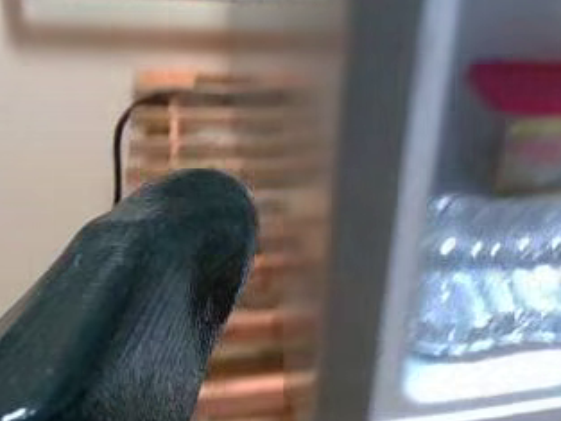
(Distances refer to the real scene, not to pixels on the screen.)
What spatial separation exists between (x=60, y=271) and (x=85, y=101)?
0.622 metres

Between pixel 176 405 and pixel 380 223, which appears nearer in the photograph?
pixel 176 405

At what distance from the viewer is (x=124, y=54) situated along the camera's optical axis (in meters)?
0.652

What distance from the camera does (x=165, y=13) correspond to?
636mm

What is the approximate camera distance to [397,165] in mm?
230

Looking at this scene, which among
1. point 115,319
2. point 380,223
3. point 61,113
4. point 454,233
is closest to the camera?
point 115,319

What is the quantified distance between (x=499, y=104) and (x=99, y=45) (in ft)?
1.255

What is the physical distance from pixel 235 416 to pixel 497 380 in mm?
119

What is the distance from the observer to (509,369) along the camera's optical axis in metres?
0.303

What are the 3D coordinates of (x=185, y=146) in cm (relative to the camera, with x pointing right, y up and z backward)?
(-6.9, 4.9, -56.7)

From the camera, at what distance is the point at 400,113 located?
0.220m

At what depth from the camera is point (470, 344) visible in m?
0.308

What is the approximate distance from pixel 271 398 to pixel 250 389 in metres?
0.011

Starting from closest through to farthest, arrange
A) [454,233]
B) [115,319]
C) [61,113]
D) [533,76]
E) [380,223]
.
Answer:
[115,319], [380,223], [454,233], [533,76], [61,113]

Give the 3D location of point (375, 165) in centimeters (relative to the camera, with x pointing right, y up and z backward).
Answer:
(3.0, 1.4, -22.9)

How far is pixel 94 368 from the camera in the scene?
65 mm

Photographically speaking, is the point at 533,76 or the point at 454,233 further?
the point at 533,76

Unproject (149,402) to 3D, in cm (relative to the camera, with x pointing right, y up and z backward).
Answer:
(-1.2, -1.8, -7.4)

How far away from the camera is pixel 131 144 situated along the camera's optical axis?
22.42 inches

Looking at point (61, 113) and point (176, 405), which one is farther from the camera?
point (61, 113)

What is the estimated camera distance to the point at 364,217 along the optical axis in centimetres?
24.0

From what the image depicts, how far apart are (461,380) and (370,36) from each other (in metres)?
0.160
